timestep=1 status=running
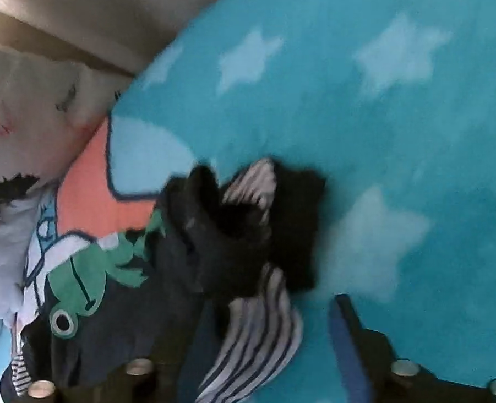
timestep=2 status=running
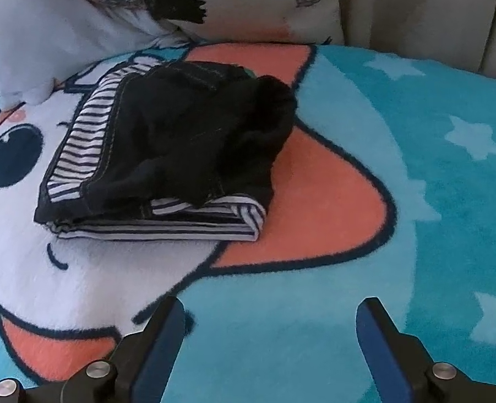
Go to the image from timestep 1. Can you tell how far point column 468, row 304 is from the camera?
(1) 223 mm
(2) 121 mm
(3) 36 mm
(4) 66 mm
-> (2)
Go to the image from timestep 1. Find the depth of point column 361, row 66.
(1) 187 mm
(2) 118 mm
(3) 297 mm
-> (1)
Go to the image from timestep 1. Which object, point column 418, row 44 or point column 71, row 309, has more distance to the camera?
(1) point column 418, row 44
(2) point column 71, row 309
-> (2)
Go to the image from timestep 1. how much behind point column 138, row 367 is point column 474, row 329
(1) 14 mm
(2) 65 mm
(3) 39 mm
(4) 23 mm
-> (3)
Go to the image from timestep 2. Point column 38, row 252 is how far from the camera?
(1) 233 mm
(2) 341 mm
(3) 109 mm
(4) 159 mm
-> (1)
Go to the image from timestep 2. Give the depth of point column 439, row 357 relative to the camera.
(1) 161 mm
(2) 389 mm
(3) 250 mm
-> (1)
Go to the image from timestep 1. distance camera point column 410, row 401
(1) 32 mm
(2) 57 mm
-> (2)
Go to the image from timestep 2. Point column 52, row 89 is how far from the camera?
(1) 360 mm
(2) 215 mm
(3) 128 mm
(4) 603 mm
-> (1)
